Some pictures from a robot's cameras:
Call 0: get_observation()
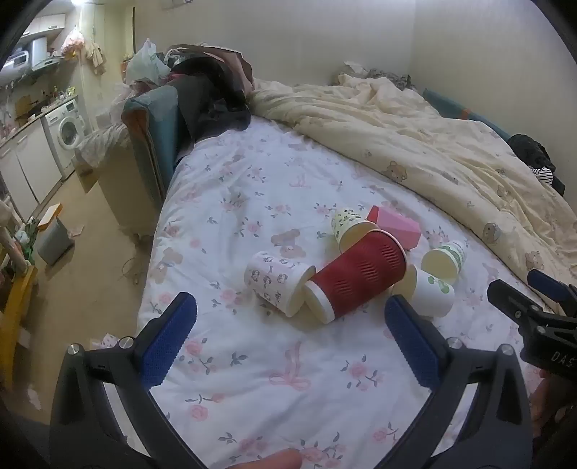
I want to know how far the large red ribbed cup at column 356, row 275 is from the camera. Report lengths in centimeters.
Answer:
24.8 cm
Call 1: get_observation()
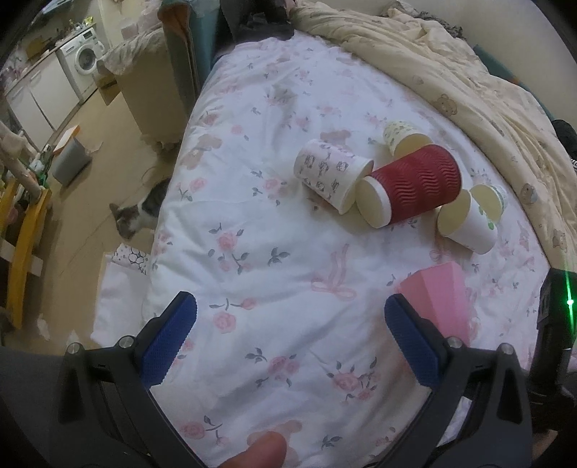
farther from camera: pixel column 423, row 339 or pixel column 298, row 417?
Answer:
pixel column 298, row 417
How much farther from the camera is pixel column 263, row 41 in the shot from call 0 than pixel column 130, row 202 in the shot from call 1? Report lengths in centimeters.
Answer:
26.1 cm
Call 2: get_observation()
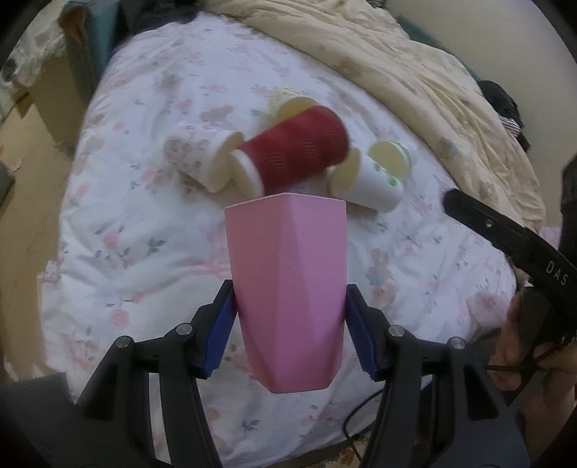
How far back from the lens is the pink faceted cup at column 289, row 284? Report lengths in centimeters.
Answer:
8.8 cm
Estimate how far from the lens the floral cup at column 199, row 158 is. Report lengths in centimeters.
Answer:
19.0 cm
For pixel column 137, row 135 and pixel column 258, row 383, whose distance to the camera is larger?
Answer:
pixel column 137, row 135
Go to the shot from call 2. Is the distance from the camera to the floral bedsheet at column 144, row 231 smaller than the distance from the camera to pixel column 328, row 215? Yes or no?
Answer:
no
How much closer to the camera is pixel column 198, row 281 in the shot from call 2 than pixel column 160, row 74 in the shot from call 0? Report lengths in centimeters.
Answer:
51.2 cm
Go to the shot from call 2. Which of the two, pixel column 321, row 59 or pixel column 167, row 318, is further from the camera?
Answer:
pixel column 321, row 59
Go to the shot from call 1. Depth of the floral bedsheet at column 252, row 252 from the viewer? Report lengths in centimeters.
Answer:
22.2 cm
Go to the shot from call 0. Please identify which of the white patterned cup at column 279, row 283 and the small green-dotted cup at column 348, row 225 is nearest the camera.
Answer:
the white patterned cup
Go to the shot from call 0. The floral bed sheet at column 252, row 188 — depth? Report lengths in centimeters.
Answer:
45.3 cm
